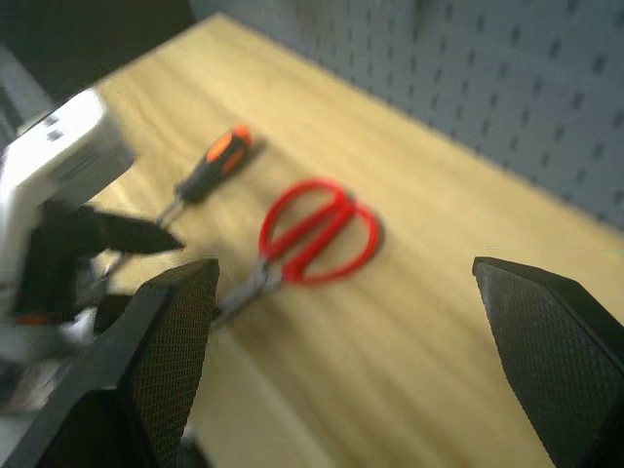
For this image, determine the depth of the screwdriver.
~359 mm.
Who's closer to the camera, pixel (345, 300) or pixel (557, 279)?
Pixel (557, 279).
How far is pixel (209, 264) beyond pixel (554, 403) as seen from the camera?
~29 mm.
Which object has the greater depth, pixel (402, 396) or the scissors?
The scissors.
